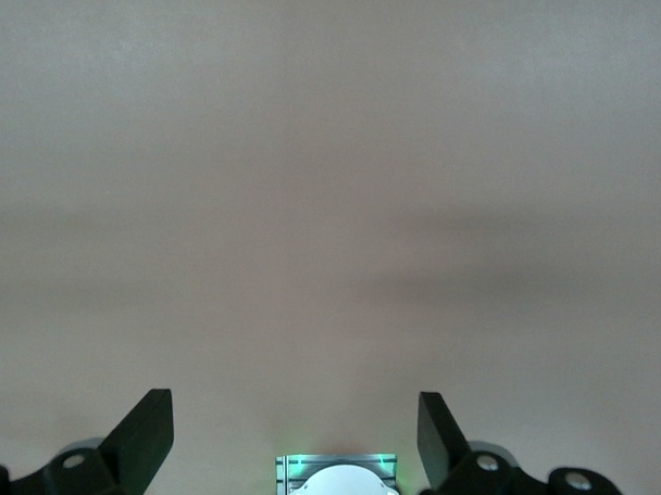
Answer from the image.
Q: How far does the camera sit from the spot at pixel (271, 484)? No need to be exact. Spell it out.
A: six hundred seventy-four millimetres
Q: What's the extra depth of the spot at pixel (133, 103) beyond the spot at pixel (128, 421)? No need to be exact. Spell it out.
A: three hundred sixty-nine millimetres
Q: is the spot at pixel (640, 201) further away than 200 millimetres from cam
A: yes
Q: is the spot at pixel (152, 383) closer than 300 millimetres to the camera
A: no
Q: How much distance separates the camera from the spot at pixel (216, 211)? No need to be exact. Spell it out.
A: five hundred thirty-six millimetres
